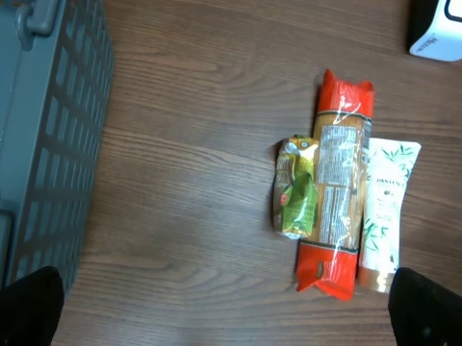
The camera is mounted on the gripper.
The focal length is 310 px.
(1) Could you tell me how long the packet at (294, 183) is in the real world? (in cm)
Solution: 12.8 cm.
